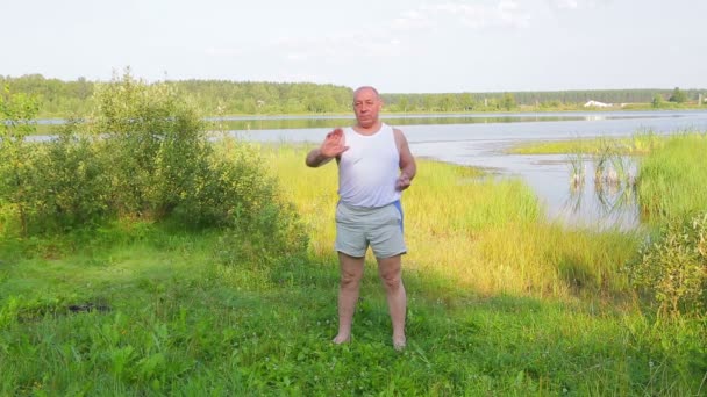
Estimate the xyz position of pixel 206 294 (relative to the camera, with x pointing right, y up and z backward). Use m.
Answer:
(-1.33, -0.87, -5.77)

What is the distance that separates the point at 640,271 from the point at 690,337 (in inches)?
38.8

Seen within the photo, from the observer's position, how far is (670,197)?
11.2 metres

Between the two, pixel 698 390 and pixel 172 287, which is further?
pixel 172 287

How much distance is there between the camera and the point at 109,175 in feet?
29.1

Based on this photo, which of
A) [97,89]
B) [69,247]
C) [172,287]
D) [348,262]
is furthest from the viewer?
[97,89]

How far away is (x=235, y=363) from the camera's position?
3768mm

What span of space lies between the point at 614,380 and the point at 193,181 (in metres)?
6.78

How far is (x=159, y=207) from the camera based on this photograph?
9.54 meters

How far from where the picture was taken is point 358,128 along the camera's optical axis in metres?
4.14

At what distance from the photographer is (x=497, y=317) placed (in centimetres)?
495

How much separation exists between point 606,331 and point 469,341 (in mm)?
1061

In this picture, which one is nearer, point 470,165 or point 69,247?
point 69,247

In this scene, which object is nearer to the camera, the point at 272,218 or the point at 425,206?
the point at 272,218

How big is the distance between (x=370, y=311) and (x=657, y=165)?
11550mm

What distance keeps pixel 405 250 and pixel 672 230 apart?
265 centimetres

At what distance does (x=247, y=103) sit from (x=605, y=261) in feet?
229

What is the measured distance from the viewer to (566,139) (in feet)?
106

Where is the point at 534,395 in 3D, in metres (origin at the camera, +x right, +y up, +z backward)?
(0.97, -1.06, -3.42)

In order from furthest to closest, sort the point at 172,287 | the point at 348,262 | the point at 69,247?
the point at 69,247 → the point at 172,287 → the point at 348,262

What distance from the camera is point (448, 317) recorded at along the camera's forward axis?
16.8 feet

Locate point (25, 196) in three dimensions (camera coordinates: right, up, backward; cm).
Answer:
(-434, 2, -841)

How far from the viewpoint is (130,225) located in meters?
8.90
